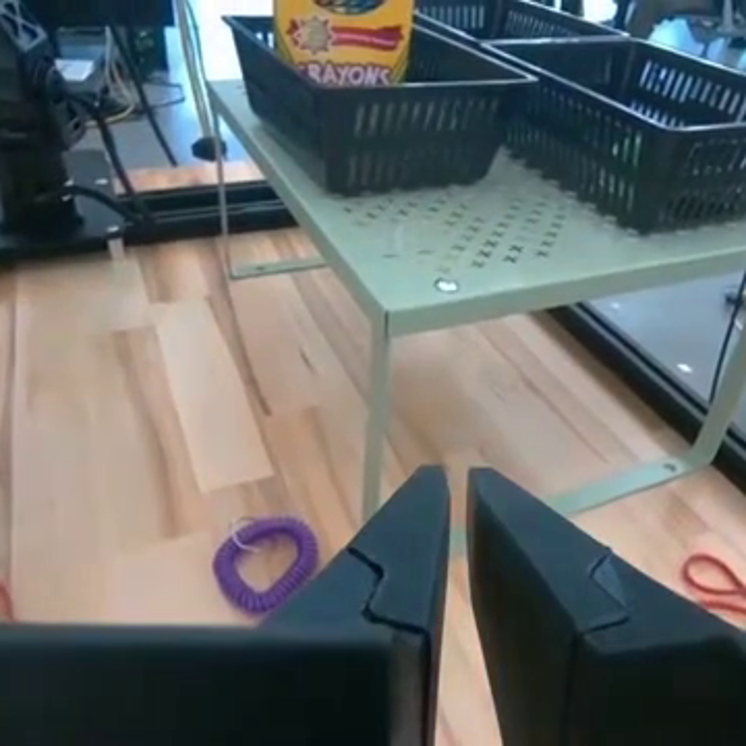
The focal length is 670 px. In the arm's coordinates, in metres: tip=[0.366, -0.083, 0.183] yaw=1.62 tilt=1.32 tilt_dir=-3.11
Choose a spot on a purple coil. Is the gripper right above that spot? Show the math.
Purple coil: at (253, 599)
Where the gripper would land: below the image
Gap right in the image ≈ -0.068 m
Gap up in the image ≈ 0.115 m
Image right, in the arm's axes = (cos(yaw), sin(yaw)) = (cos(1.62), sin(1.62)) = (-0.049, 0.999)
Image up, in the arm's axes = (-sin(yaw), cos(yaw)) = (-0.999, -0.049)
Move = gap right × image right + gap up × image up = -0.068 × (-0.049, 0.999) + 0.115 × (-0.999, -0.049) = (-0.112, -0.074) m
Goal = tip + move = (0.366, -0.083) + (-0.112, -0.074) = (0.254, -0.157) m
Length of the move = √((-0.112)² + (-0.074)²) = 0.134 m
Lined up (within 0.02 m)? 0.134 ≥ 0.02, so no
